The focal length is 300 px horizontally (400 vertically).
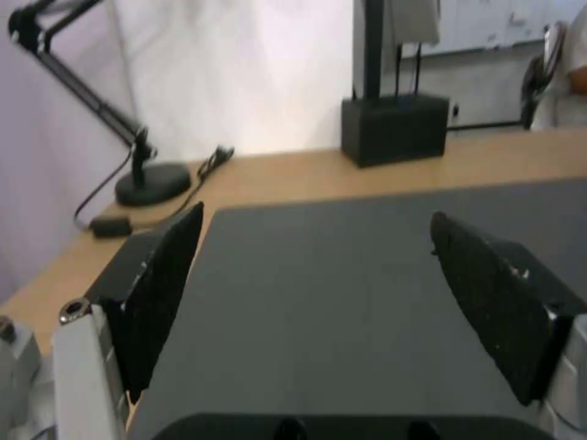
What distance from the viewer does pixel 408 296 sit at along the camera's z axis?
0.313m

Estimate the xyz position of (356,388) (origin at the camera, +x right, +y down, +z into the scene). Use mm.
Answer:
(50, 101, 236)

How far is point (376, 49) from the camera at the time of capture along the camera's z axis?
2.691 feet

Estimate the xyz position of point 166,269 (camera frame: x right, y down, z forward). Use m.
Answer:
(-0.042, 0.013, 0.098)

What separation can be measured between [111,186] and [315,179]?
20.16 inches

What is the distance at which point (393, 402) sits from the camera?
22.5 cm

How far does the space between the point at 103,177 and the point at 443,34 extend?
269.6cm

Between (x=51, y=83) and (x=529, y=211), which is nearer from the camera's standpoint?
(x=529, y=211)

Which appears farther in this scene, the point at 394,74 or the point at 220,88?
the point at 394,74

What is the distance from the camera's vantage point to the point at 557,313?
0.231 ft

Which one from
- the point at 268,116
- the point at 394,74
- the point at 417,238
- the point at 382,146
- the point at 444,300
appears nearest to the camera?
the point at 444,300

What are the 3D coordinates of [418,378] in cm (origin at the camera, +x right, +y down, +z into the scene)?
(10.0, 9.7, 23.9)

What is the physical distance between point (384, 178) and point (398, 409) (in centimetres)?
39.9

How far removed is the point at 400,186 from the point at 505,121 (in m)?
3.068

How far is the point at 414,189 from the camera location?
0.525 meters

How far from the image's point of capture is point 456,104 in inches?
111.86

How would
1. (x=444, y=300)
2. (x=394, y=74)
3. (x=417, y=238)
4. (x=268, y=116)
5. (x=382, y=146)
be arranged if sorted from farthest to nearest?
(x=394, y=74) > (x=268, y=116) > (x=382, y=146) > (x=417, y=238) > (x=444, y=300)

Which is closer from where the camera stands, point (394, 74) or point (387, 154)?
point (387, 154)

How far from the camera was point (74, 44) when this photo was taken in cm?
63.9

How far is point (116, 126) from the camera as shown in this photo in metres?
0.550

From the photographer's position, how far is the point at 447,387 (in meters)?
0.232

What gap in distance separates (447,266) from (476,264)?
0.61 inches

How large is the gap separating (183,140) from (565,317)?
77.3 centimetres
